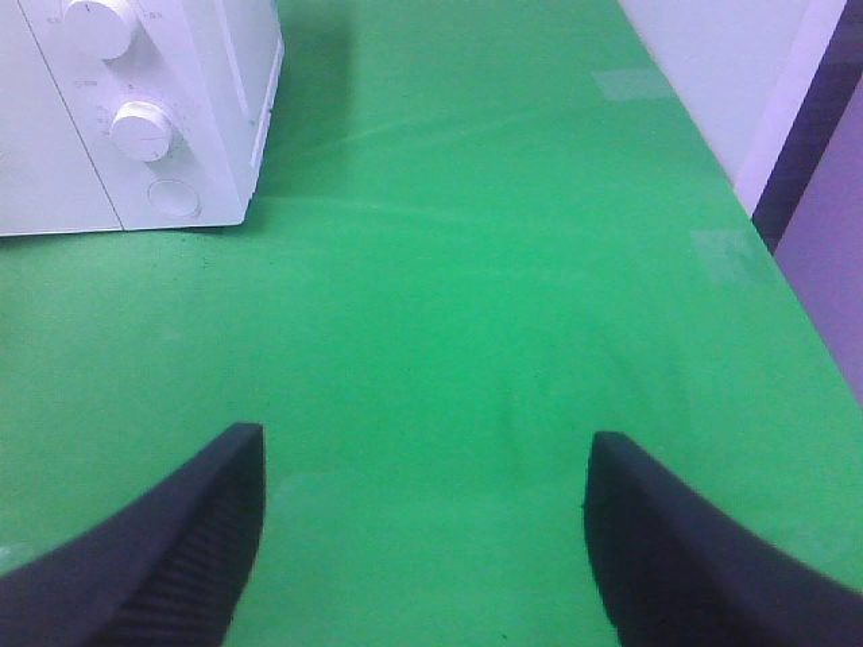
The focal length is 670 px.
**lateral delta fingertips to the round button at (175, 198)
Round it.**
Should be 18 centimetres left.

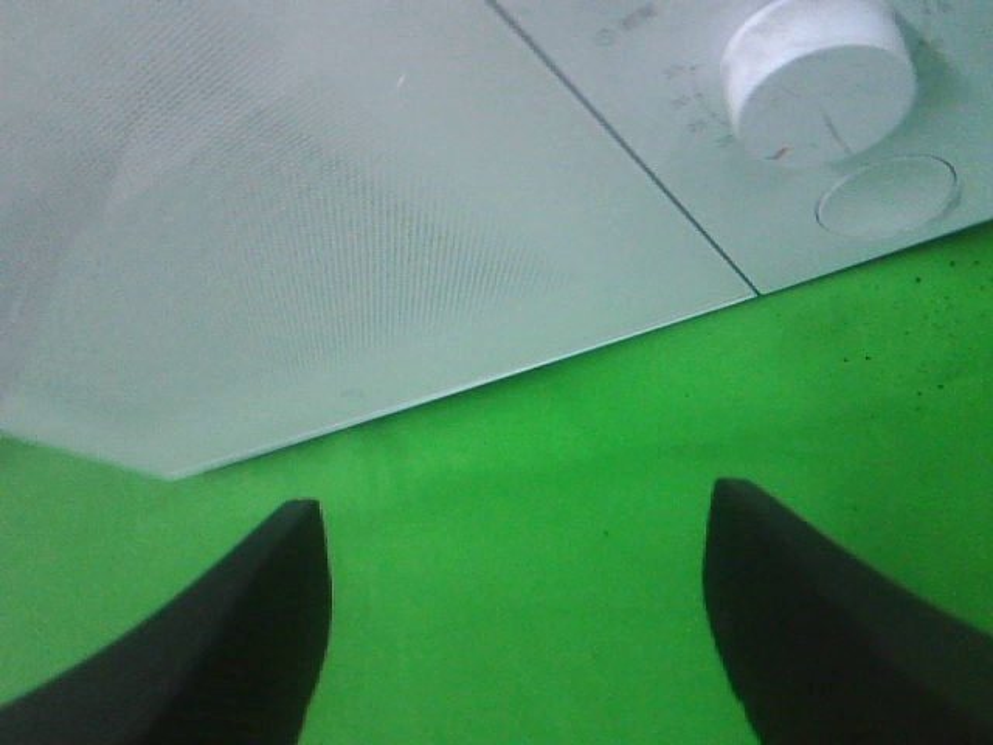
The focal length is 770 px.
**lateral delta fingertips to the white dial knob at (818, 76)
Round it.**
Should be 6 centimetres right.

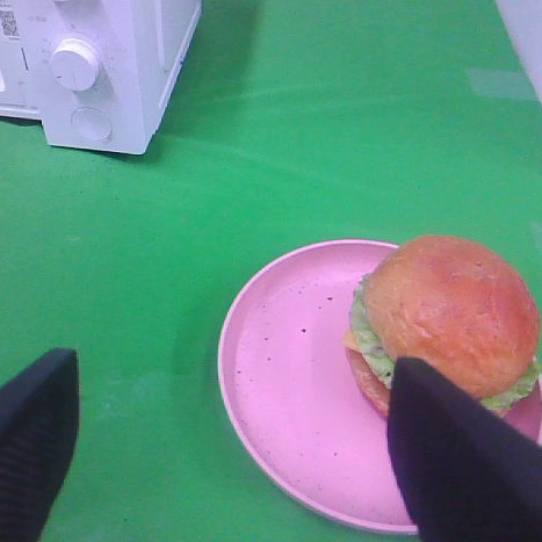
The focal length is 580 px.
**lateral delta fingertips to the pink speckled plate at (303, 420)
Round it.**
Should be 5 centimetres right.

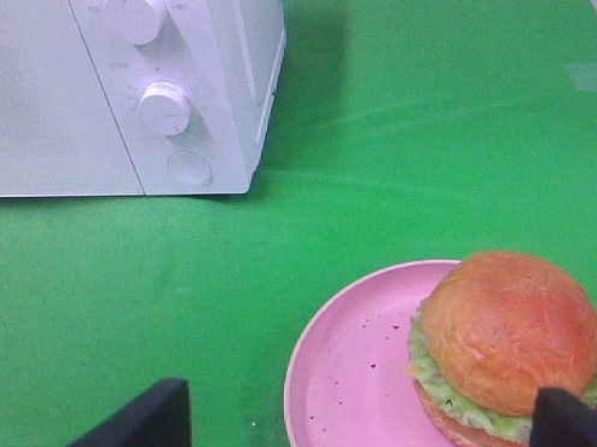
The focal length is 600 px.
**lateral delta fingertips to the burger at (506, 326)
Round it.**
Should be 8 centimetres right.

